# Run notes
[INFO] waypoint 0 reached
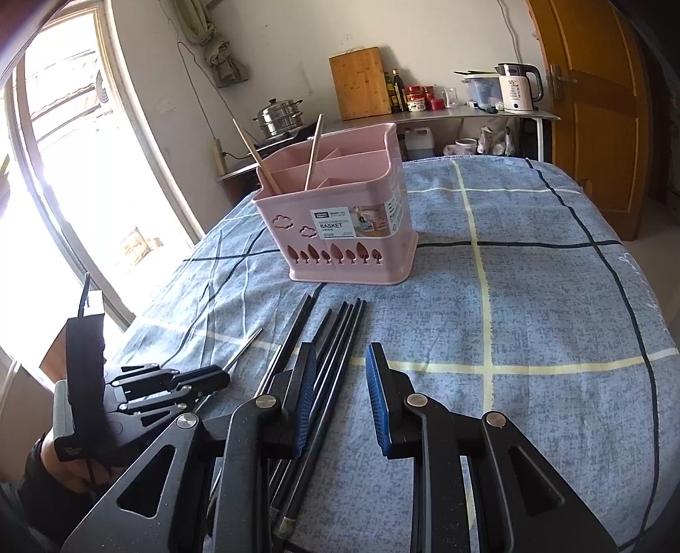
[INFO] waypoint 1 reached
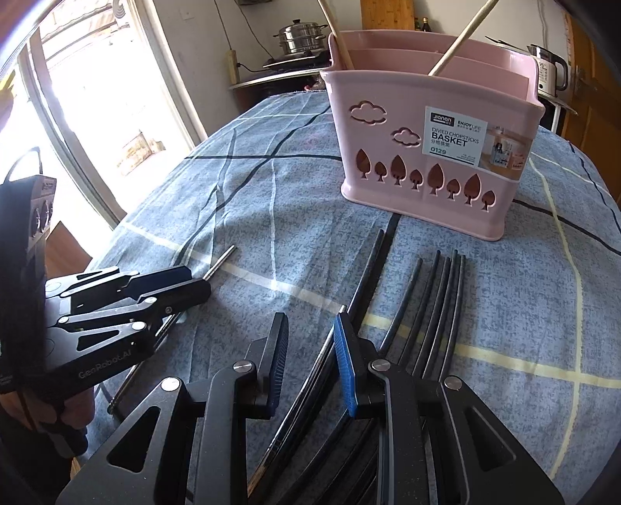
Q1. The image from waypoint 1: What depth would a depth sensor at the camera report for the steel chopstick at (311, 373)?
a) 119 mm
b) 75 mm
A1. a

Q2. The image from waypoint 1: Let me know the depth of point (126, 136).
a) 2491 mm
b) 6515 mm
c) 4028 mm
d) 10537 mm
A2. a

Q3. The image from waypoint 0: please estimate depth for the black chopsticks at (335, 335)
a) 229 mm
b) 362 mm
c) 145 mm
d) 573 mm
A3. a

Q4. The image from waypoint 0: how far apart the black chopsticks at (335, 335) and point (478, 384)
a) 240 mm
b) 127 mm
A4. b

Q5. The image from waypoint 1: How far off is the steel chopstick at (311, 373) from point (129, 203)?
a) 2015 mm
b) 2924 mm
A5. b

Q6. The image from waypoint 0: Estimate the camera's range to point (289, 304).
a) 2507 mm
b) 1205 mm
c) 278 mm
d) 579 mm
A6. c

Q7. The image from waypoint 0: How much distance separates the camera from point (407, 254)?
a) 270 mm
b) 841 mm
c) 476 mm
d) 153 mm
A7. a

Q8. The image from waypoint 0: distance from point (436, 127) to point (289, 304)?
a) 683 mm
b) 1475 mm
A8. b

